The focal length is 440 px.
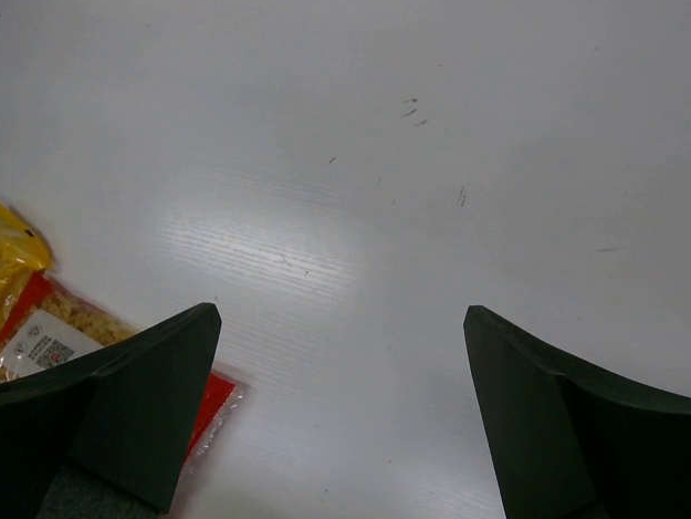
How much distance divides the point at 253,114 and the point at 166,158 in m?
0.095

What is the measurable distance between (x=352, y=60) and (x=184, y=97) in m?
0.167

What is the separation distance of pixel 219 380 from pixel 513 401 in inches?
11.88

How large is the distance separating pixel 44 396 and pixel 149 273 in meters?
0.356

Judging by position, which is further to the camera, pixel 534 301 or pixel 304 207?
pixel 304 207

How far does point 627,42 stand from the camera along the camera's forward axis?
0.357m

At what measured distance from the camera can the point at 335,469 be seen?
0.353 m

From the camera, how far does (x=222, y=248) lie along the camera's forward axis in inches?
15.54

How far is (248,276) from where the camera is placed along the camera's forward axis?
38.7cm

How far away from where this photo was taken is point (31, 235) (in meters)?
0.418

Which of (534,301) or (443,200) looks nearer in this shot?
(534,301)

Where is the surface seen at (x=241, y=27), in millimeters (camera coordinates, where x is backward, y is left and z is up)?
(-423, 102, 227)

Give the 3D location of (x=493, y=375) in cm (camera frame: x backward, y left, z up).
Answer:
(-11.8, -4.1, -3.2)

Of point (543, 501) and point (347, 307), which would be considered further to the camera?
point (347, 307)

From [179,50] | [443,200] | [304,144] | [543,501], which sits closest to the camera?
[543,501]

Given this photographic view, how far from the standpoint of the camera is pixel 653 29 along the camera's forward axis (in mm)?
355

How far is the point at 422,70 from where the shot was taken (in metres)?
0.385

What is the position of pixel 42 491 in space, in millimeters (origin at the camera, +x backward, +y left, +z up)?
(-70, 48, -37)

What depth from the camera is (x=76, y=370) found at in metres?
0.089

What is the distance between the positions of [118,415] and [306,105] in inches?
13.99

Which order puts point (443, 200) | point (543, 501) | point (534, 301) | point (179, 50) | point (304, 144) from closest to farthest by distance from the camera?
point (543, 501) < point (534, 301) < point (443, 200) < point (304, 144) < point (179, 50)

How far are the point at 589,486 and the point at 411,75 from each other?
376mm

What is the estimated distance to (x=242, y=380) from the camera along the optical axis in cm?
37.6
